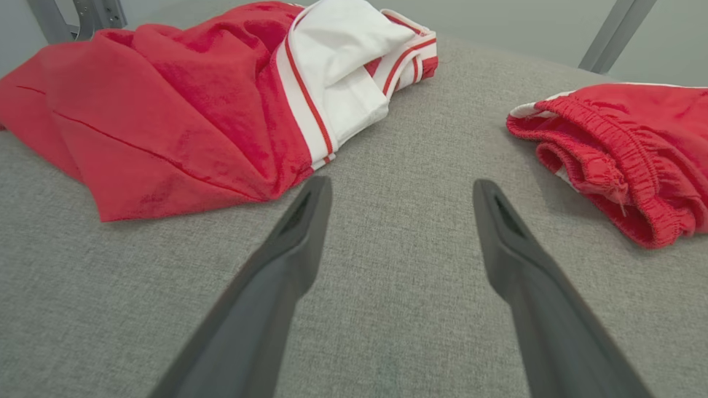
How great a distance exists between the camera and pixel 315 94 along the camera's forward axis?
0.208 meters

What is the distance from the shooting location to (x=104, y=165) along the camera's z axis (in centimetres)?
17.2

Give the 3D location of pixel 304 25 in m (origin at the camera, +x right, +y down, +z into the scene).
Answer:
(-0.032, -0.110, 0.218)

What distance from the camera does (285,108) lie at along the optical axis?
8.08 inches

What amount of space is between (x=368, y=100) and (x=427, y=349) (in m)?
0.145

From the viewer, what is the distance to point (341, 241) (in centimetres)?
18.3

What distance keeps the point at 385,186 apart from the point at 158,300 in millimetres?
122

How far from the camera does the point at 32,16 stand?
1.777ft

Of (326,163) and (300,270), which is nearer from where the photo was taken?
(300,270)

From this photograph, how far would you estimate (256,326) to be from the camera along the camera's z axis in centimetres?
7.0

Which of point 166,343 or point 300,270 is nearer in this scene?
point 300,270

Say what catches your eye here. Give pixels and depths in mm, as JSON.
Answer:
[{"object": "garment", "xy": [691, 160], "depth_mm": 190}]

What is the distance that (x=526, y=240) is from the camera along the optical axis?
8.1 centimetres

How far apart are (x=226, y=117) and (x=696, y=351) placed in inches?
10.64

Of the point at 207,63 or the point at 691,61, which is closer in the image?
the point at 207,63

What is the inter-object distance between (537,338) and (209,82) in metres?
0.183

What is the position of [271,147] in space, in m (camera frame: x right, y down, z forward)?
(-0.043, -0.027, 0.187)

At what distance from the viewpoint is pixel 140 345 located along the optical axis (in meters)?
0.150
